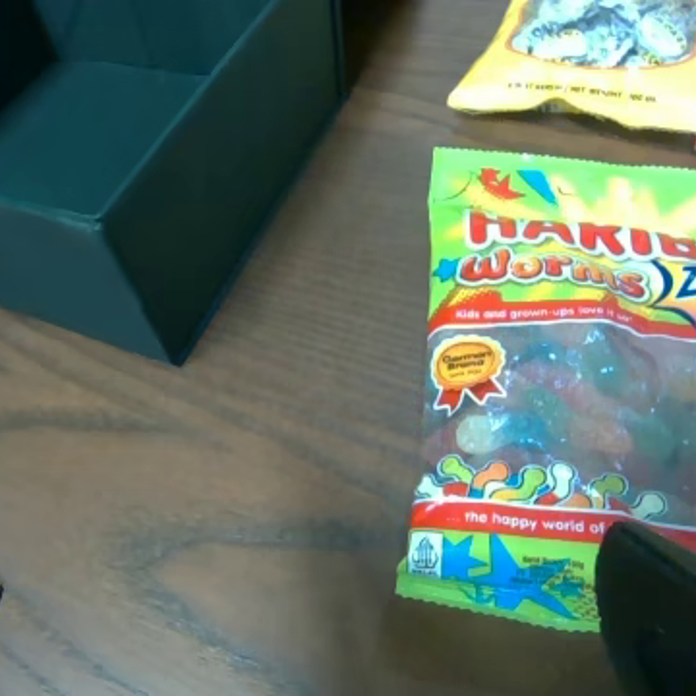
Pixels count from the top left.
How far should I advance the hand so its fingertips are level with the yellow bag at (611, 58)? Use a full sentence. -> Ignoring sideways offset, the yellow bag at (611, 58) is ahead of the fingertips along the gripper's axis by 23.0 cm.
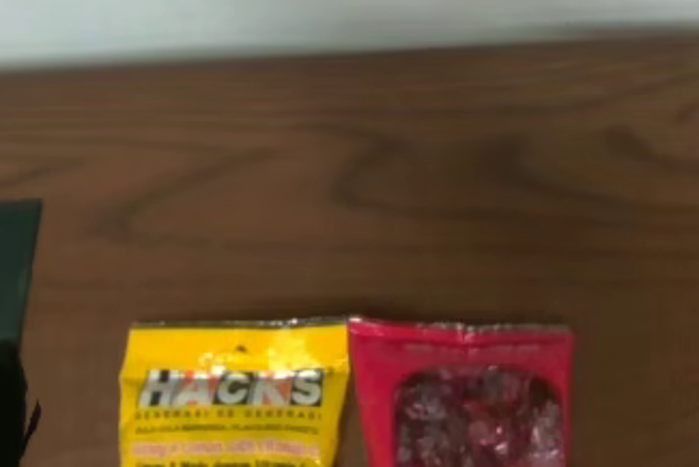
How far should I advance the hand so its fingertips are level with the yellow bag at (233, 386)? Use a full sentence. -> Ignoring sideways offset, the yellow bag at (233, 386) is ahead of the fingertips along the gripper's axis by 18.2 cm.
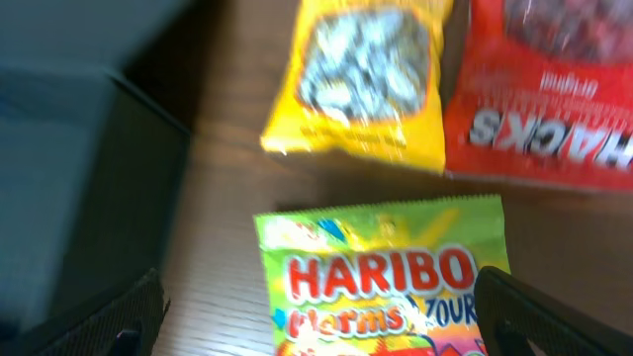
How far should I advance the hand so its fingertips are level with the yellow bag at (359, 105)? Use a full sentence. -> Ignoring sideways offset, the yellow bag at (359, 105) is ahead of the fingertips along the gripper's axis by 12.1 cm.
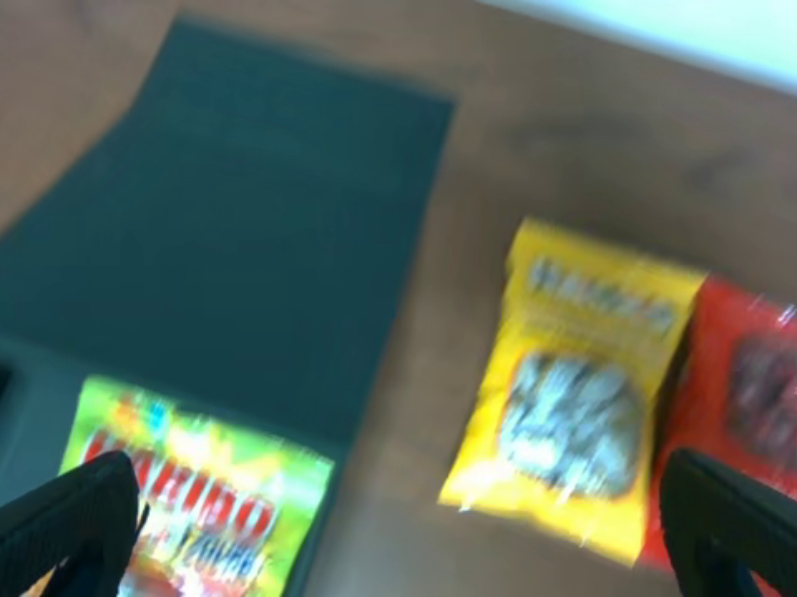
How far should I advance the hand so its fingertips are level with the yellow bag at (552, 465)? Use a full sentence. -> Ignoring sideways offset, the yellow bag at (552, 465) is ahead of the fingertips along the gripper's axis by 15.6 cm.
